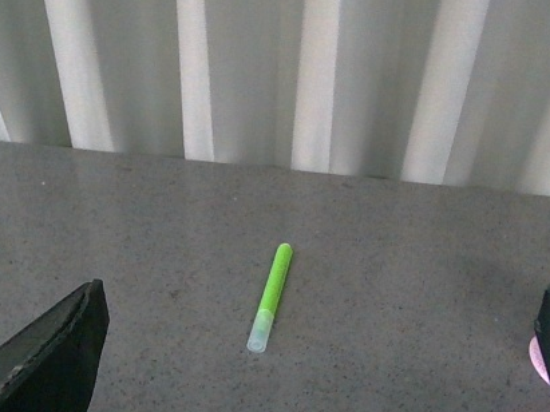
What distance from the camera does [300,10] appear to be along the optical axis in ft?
1.955

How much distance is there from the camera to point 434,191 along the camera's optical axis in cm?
66.8

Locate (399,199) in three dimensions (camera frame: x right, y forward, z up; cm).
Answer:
(15.1, 65.0, 0.8)

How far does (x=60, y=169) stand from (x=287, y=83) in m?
0.307

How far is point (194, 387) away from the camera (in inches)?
16.11

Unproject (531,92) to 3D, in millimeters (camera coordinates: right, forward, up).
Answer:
(315, 652, 139)

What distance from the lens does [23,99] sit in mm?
711

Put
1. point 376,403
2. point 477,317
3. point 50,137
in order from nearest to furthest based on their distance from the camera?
point 376,403 < point 477,317 < point 50,137

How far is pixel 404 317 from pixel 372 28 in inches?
12.51

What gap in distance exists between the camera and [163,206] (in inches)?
24.15

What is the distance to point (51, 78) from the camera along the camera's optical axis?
69.7 centimetres

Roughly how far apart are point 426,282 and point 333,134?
22.2 cm

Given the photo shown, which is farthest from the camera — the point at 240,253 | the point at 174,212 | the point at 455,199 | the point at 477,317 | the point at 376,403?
the point at 455,199

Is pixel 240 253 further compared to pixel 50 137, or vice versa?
pixel 50 137

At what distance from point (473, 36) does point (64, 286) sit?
486 mm

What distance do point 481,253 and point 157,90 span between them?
17.52 inches

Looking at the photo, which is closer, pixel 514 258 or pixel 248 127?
pixel 514 258

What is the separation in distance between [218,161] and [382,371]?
0.368 metres

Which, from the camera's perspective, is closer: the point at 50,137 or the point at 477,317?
the point at 477,317

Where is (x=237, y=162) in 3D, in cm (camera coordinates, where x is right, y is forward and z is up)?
(-5.0, 72.0, 5.9)

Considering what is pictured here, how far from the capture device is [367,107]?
65.4 centimetres

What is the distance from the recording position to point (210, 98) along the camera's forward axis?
642 mm

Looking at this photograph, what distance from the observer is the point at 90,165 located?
0.687 metres
